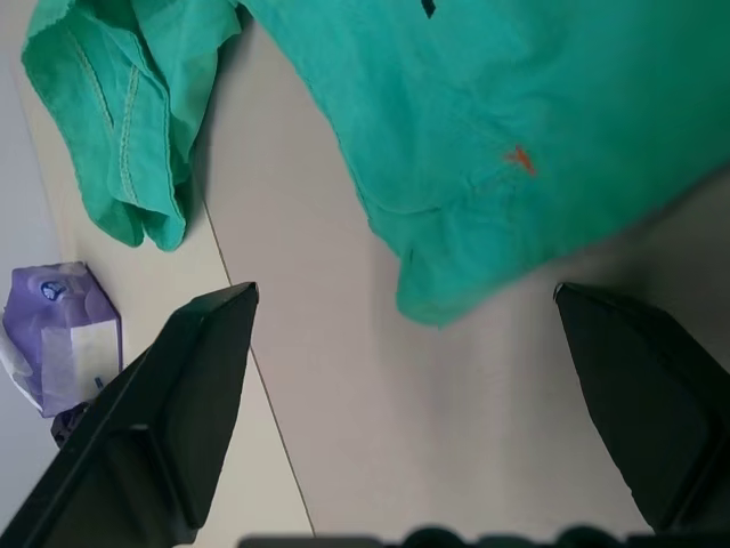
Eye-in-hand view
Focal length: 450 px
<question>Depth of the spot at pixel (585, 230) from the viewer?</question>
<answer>87 millimeters.</answer>
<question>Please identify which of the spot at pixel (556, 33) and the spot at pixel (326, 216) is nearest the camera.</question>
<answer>The spot at pixel (556, 33).</answer>
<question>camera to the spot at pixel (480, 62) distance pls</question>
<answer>92 millimeters.</answer>
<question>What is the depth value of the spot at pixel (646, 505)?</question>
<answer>73 millimeters.</answer>
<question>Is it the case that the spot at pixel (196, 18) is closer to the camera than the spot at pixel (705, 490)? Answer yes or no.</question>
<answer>No.</answer>
